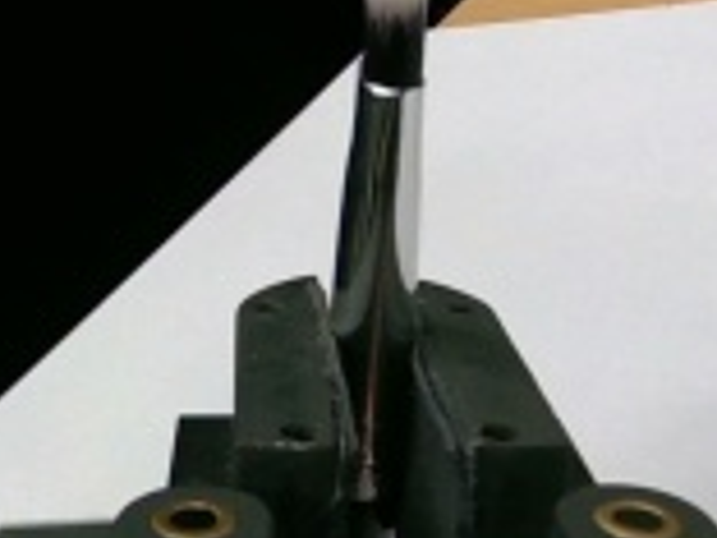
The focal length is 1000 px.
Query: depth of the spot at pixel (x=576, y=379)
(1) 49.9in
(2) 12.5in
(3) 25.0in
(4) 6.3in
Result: (2) 12.5in
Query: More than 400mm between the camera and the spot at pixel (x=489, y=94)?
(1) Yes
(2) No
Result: (1) Yes
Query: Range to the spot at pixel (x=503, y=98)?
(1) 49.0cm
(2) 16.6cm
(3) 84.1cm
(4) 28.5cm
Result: (1) 49.0cm
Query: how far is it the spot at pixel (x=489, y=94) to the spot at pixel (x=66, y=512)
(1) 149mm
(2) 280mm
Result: (2) 280mm
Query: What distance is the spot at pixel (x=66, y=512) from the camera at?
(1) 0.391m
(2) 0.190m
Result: (1) 0.391m
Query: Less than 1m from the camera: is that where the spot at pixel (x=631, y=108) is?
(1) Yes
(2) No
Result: (1) Yes
